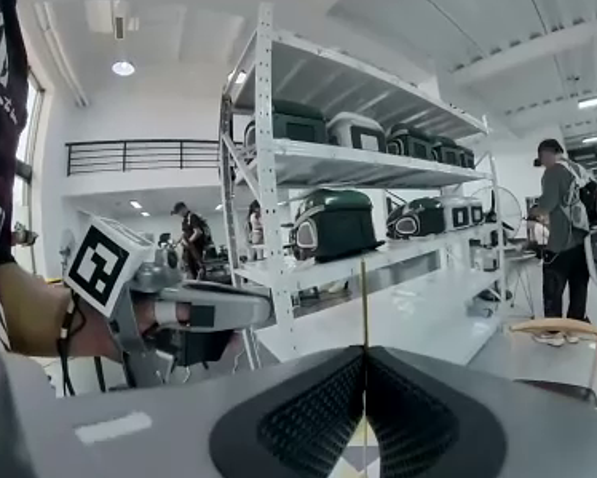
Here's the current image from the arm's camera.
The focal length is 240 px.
Q1. Which one is farther, camera-wise: the point at <511, 317> or the point at <395, 111>? Reply in plain English.
A1. Ranking the point at <511, 317> and the point at <395, 111> by depth, the farther comes out as the point at <511, 317>.

Q2. Distance to the point at <530, 117> exceeds distance to the point at <524, 99> by how much? Roughly is fine. Reply in plain English.
A2. Seen from the camera, the point at <530, 117> lies further off than the point at <524, 99> by about 0.4 m.

Q3. What's the z-distance of the point at <450, 235> from the camera? Roughly is fine. Reply in plain English.
A3. Relative to the camera, the point at <450, 235> sits at a depth of 1.2 m.

Q4. Is the gap between the camera and the point at <423, 307> smaller than 0.5 m? Return a boolean.
A4. false

Q5. Calculate the distance from the point at <524, 99> to the point at <575, 240>. Roughly is fine. Reply in plain English.
A5. The real-world distance between the point at <524, 99> and the point at <575, 240> is approximately 3.0 m.

Q6. How far away from the viewer does the point at <575, 240> sit? Roughly is fine. Reply in plain English.
A6. Relative to the camera, the point at <575, 240> sits at a depth of 1.0 m.

Q7. For the log: distance between the point at <511, 317> and the point at <530, 117>? Roughly is fine. Reply in plain English.
A7. The point at <530, 117> lies at a distance from the point at <511, 317> of about 3.8 m.

